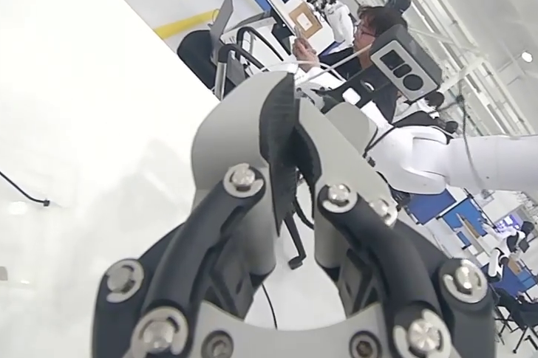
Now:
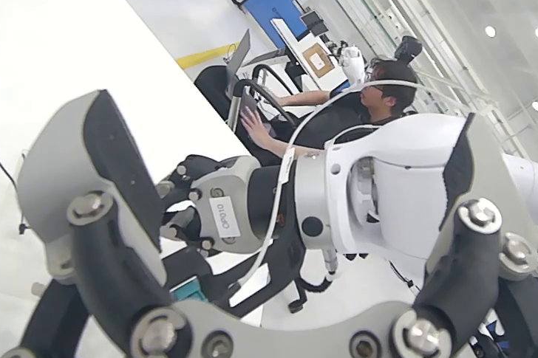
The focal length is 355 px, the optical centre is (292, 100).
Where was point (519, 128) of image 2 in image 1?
[508, 79]
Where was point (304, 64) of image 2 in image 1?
[291, 25]
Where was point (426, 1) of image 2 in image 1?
out of view
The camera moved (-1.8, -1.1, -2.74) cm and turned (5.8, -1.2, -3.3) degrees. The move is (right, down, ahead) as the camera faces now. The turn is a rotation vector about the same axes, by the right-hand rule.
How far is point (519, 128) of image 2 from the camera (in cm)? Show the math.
In image 1: (508, 79)
Lens distortion: small
With the camera's turn undone = (508, 79) rotated by (-5.8, 1.2, 3.3) degrees = (518, 128)
Disparity in x = 518 - 519 = -1 px, too small to triangulate
Depth ≈ 542.0 cm
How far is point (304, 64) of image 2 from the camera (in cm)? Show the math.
In image 1: (291, 25)
Lens distortion: small
With the camera's turn undone = (291, 25) rotated by (-5.8, 1.2, 3.3) degrees = (302, 62)
Disparity in x = 302 - 304 = -2 px, too small to triangulate
Depth ≈ 246.7 cm
